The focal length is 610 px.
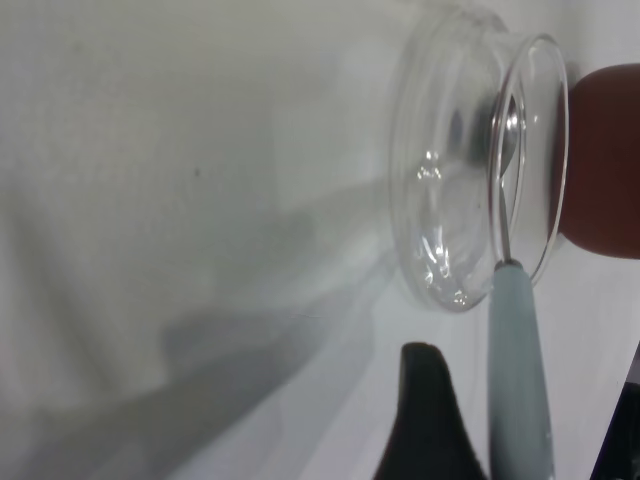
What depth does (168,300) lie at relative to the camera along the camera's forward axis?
0.326ft

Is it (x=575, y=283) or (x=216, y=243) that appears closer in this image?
(x=216, y=243)

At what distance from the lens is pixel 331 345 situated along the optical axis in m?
0.144

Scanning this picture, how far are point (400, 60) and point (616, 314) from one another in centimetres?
48.4

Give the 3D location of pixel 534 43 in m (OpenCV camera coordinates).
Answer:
(0.081, -0.079, 0.240)

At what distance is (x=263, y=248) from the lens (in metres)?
0.118

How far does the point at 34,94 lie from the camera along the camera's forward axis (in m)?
0.077

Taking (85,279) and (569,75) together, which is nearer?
(85,279)

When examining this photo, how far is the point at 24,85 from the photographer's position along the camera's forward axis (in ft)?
0.248

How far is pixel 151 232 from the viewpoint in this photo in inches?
3.73

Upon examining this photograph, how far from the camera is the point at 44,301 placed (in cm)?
8.1

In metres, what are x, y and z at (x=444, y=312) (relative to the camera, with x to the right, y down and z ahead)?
(0.038, 0.021, 0.200)

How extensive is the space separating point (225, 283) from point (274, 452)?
42 mm

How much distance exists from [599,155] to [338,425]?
0.609 ft

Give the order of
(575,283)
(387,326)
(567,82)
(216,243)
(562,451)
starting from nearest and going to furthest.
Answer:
(216,243) → (387,326) → (567,82) → (575,283) → (562,451)

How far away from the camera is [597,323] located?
0.469 metres

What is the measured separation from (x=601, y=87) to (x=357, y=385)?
201 mm

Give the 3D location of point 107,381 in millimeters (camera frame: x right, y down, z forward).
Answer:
(-32, 20, 91)

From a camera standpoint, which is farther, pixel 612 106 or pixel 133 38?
pixel 612 106

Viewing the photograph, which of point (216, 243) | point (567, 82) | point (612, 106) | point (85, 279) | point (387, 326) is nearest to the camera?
point (85, 279)

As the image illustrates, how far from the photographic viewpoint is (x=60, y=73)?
0.079 meters

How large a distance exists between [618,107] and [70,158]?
0.824 feet

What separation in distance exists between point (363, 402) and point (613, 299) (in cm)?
44.2
